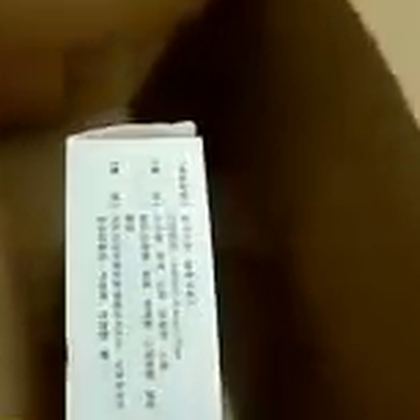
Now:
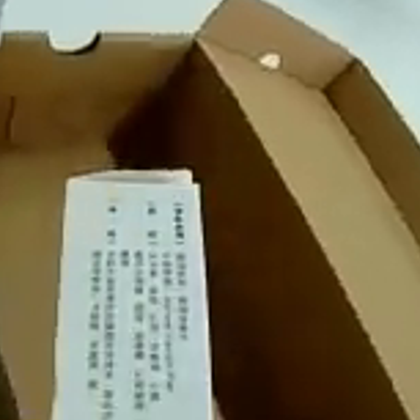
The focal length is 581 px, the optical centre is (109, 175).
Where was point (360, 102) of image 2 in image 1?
out of view
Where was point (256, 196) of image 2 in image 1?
out of view
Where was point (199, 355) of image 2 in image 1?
moved
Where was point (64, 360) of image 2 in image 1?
moved
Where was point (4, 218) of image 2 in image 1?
out of view
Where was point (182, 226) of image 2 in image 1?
moved
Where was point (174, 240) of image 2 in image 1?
moved
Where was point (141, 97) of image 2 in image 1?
[164, 31]
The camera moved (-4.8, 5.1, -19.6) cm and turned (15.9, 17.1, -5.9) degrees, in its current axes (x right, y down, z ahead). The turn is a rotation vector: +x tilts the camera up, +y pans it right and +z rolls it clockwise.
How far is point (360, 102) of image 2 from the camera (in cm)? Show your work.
In image 1: out of view, so can't triangulate
Depth ≈ 39.9 cm
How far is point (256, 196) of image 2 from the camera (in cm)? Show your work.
In image 1: out of view, so can't triangulate
Depth ≈ 28.7 cm
